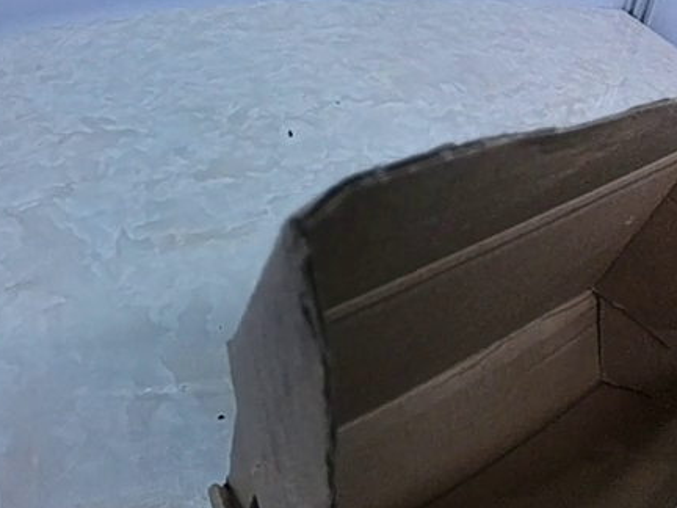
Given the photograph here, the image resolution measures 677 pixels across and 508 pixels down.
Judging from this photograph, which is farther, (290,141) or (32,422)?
(290,141)

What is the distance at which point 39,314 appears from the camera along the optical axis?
232mm

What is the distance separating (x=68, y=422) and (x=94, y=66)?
0.310m

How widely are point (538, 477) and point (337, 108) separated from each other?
27.0 centimetres

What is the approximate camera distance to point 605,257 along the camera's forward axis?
19.9cm

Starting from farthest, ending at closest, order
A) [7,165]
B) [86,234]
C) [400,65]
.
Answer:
[400,65]
[7,165]
[86,234]

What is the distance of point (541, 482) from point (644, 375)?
0.068 m

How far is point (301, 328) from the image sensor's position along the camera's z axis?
62mm

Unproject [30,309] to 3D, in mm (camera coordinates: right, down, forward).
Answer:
(-145, 28, 233)

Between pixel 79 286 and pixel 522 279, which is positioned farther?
pixel 79 286

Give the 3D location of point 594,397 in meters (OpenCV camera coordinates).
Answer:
(0.118, 0.065, 0.230)

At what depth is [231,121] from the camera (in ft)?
1.159

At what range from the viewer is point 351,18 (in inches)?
19.57

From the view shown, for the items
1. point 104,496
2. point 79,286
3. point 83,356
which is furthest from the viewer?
point 79,286

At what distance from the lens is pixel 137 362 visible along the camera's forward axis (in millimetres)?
223

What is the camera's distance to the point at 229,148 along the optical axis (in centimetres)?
33.4

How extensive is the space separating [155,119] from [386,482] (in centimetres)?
27.6

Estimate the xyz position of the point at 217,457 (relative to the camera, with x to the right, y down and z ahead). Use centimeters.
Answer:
(-4.5, 7.8, 19.9)

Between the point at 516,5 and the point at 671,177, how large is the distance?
1.655 feet

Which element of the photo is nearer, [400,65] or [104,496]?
[104,496]

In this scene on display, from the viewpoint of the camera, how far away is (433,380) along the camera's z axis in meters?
0.188

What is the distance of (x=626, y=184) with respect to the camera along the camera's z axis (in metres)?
0.137

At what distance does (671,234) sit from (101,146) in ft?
1.041
